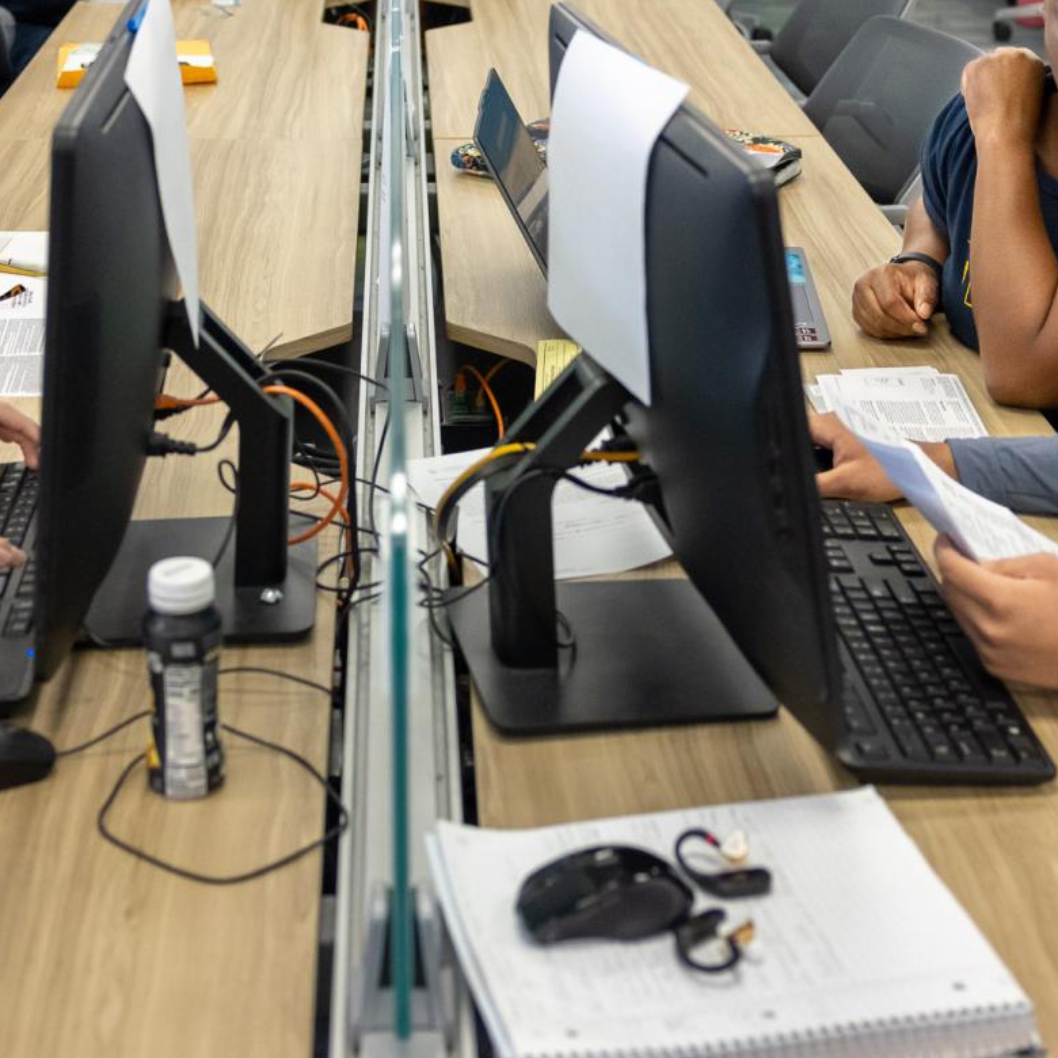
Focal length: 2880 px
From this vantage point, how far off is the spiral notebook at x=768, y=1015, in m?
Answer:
1.240 meters
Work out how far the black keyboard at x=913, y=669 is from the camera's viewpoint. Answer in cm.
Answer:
153.2 centimeters
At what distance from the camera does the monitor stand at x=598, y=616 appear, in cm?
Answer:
161.0 centimeters
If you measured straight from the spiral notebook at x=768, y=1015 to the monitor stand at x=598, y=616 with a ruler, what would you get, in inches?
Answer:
15.7 inches
